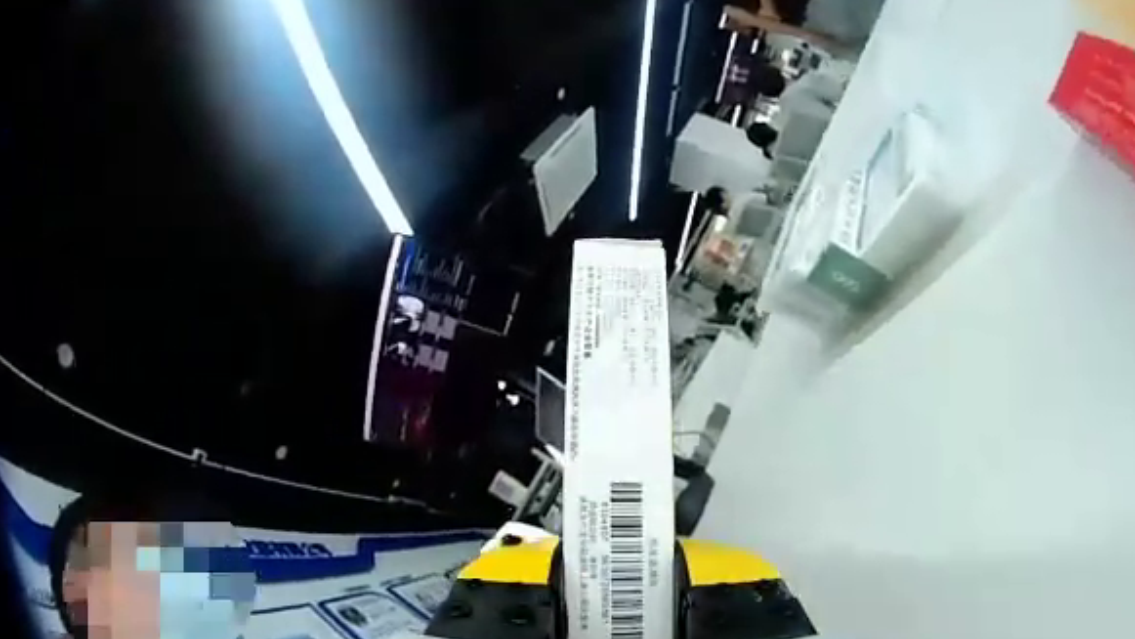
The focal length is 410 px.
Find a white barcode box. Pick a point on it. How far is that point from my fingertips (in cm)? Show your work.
Where the fingertips would meet: at (651, 526), depth: about 12.8 cm
White barcode box: at (620, 458), depth: about 10.8 cm
Forward = object depth - fingertip depth = 10.8 - 12.8 = -2.0 cm
Right of the fingertips: about -1.0 cm
Down from the fingertips: about -2.9 cm
Straight-line distance = sqrt(forward^2 + right^2 + down^2) = sqrt((-2.0)^2 + (-1.0)^2 + (-2.9)^2) = 3.7 cm
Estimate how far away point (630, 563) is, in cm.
9.6
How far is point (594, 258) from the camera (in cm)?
13.1
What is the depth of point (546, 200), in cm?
336.2
